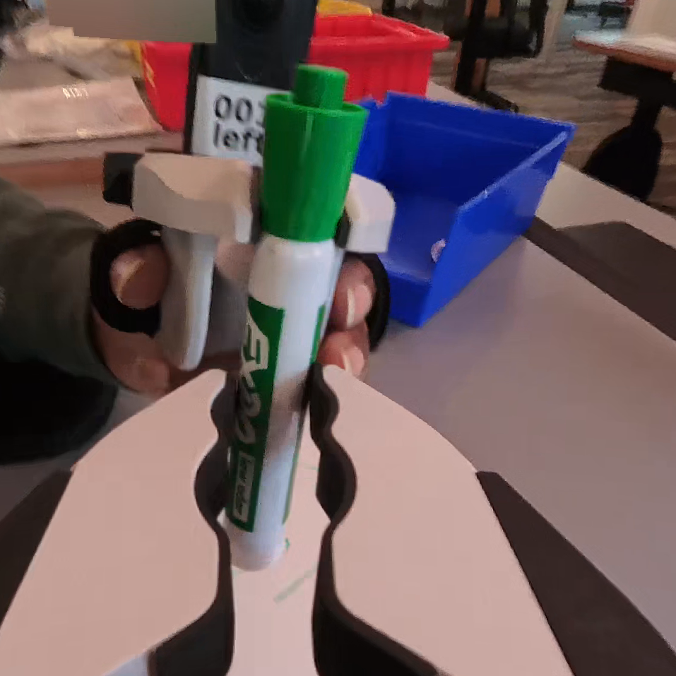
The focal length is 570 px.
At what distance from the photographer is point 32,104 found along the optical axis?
0.871 m

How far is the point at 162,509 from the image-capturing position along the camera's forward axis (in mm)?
82

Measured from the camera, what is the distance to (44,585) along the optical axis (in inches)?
2.64

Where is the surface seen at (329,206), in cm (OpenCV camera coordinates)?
(-0.3, -2.4, 11.2)

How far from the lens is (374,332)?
0.684 ft

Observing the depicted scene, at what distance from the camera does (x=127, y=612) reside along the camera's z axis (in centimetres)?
6.5

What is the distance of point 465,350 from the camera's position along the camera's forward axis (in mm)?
458

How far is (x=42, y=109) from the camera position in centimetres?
83.8

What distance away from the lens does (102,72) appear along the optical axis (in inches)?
41.09

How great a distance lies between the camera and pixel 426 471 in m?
0.095
